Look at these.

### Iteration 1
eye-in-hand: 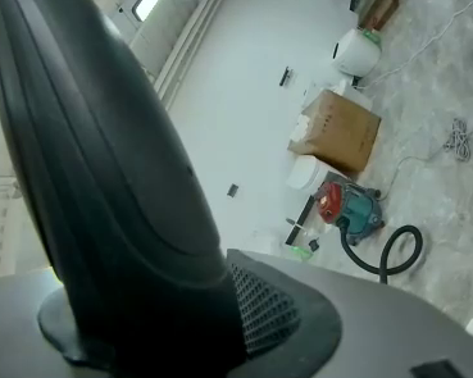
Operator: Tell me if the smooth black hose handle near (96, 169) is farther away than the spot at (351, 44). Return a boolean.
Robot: false
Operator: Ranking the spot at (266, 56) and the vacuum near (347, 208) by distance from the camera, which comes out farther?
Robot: the spot at (266, 56)

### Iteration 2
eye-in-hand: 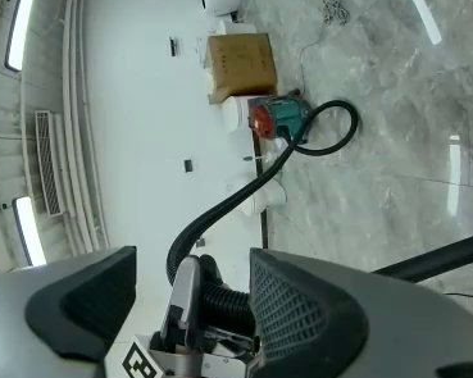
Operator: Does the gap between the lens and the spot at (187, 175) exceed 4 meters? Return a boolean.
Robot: false
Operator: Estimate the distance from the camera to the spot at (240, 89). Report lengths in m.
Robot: approx. 1.83 meters
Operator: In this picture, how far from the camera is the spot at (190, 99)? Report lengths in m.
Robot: approx. 2.42 meters
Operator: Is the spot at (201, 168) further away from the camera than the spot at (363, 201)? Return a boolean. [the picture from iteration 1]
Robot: true
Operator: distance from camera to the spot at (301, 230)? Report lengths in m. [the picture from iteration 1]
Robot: approx. 2.60 meters
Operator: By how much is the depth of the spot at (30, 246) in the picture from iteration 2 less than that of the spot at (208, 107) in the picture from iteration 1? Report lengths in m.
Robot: 1.42 meters
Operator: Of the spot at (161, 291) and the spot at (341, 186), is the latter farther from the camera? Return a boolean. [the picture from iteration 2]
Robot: false
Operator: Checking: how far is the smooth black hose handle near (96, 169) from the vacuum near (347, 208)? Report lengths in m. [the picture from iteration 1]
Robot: approx. 1.51 meters
